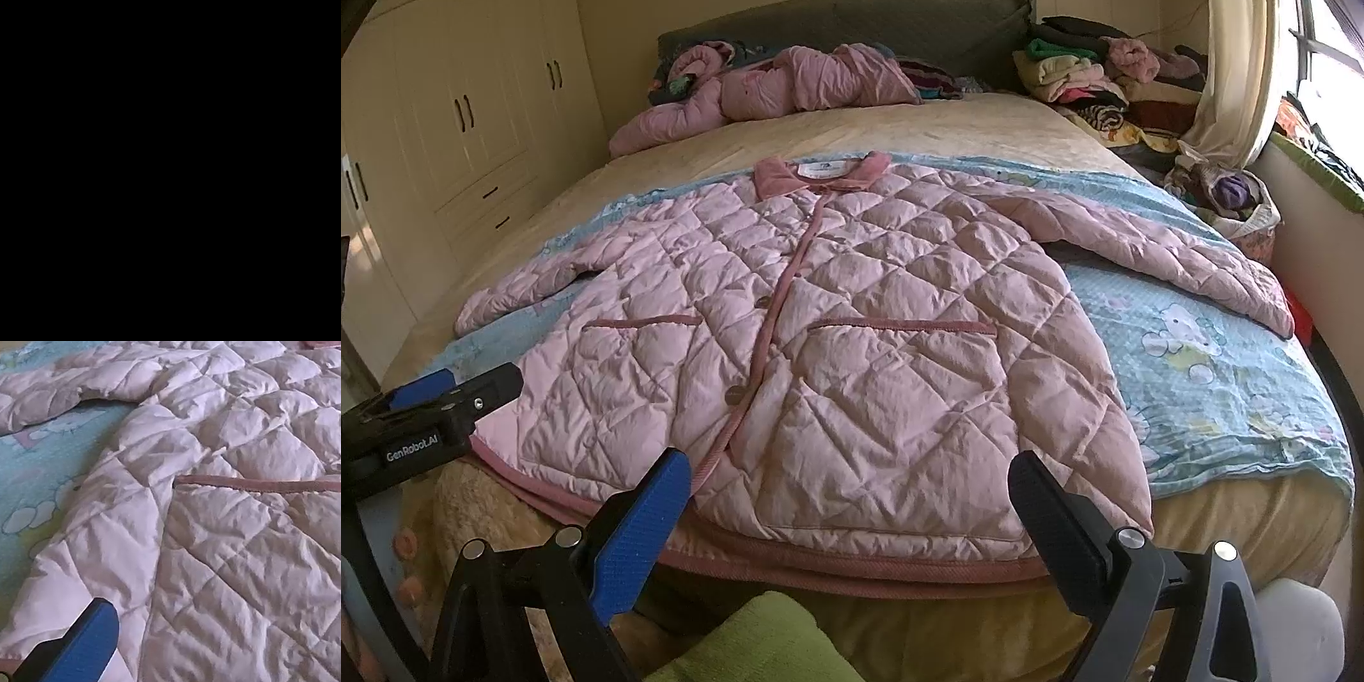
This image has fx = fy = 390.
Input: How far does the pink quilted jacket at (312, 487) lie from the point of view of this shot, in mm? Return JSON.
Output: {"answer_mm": 269}
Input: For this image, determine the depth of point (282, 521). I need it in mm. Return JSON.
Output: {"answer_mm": 250}
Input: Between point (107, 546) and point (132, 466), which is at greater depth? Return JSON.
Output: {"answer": "point (132, 466)"}
